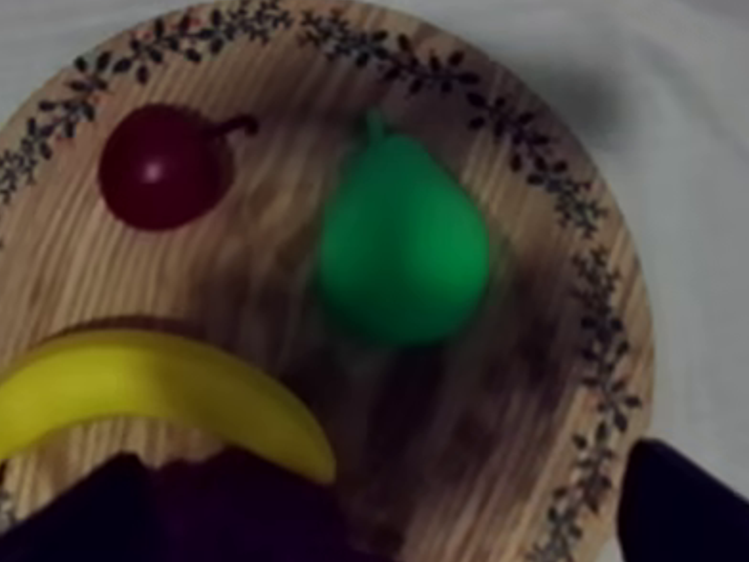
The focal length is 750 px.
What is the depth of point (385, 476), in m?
0.30
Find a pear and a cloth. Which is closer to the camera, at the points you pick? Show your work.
Pear: pixel (404, 255), depth ≈ 24.7 cm
Cloth: pixel (707, 50), depth ≈ 32.1 cm
Depths: 24.7 < 32.1
Closer to the camera: pear
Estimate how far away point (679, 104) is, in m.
0.32
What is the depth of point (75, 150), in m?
0.28
